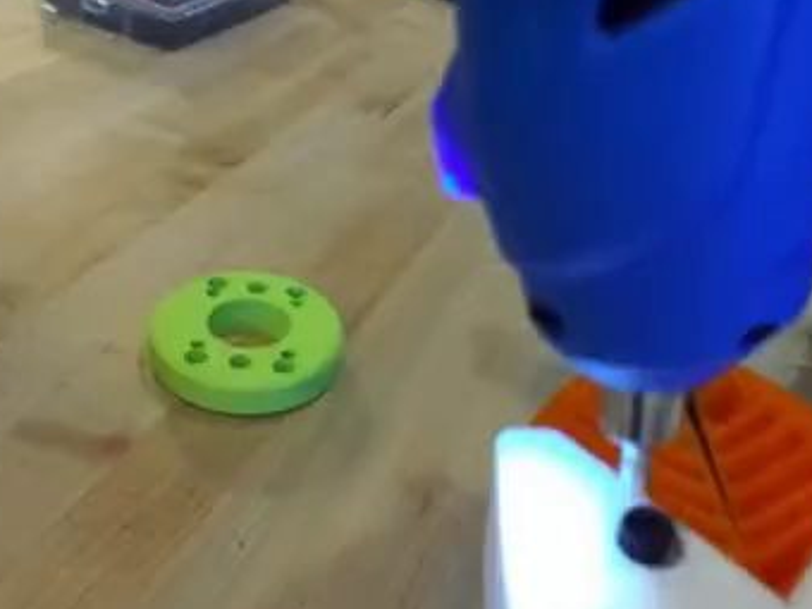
Query: how wide the lime-green disc @ (247, 333) is?
Result: 3.4 inches
Query: How far is the lime-green disc @ (247, 333) from where the picture was taken?
Result: 16.7 inches
